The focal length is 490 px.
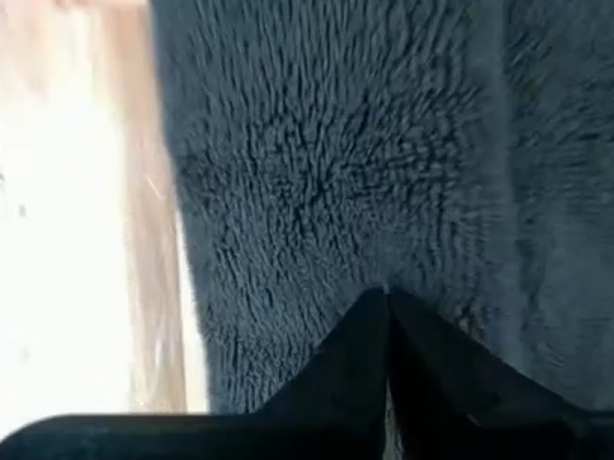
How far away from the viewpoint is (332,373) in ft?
0.217

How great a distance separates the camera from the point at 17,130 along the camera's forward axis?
18.0cm

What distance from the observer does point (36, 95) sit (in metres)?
0.174

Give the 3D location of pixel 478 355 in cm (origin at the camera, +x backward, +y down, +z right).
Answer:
(-7.1, 1.9, 2.6)

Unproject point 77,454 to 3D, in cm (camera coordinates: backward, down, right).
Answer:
(-3.6, 1.6, -1.6)

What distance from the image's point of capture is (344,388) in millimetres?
62

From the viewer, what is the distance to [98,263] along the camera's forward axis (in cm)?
17.8

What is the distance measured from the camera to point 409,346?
80 millimetres

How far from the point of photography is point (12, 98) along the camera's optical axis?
178 mm

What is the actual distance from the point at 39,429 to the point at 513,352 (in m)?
0.089

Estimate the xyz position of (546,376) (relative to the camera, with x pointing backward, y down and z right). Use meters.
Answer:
(-0.097, 0.030, 0.049)

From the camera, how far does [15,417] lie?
0.212 metres

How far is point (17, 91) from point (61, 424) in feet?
0.576

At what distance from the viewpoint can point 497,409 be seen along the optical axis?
5.6cm
